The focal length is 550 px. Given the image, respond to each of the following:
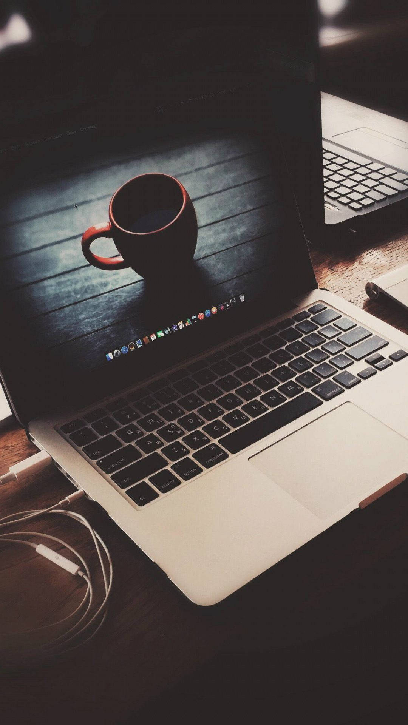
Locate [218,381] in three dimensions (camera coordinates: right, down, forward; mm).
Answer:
(16, 21, 632)

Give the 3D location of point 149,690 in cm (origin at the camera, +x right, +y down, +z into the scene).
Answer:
(-4, 24, 40)

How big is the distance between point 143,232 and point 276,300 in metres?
0.20

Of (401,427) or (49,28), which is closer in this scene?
(401,427)

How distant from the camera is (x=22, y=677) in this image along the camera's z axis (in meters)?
0.42

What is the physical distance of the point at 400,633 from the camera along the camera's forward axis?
49 centimetres

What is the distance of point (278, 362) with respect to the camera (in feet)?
2.15

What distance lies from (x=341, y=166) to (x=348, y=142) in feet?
0.27

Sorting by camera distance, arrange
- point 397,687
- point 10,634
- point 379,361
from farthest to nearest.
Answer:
point 379,361, point 397,687, point 10,634

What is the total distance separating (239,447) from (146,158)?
35 centimetres

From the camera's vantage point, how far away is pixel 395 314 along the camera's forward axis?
741 millimetres

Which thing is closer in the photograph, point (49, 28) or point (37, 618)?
point (37, 618)

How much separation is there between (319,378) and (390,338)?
0.11 meters

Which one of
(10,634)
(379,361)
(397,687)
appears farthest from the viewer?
(379,361)

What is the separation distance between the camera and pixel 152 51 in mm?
646

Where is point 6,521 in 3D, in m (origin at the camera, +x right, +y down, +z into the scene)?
(-0.19, 0.16, 0.54)

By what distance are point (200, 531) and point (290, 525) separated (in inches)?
3.0

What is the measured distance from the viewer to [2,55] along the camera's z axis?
2.07 feet

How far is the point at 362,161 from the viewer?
38.1 inches

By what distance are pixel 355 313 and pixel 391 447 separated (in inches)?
8.9

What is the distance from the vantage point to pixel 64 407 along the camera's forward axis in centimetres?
61

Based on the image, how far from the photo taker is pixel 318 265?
0.86 metres
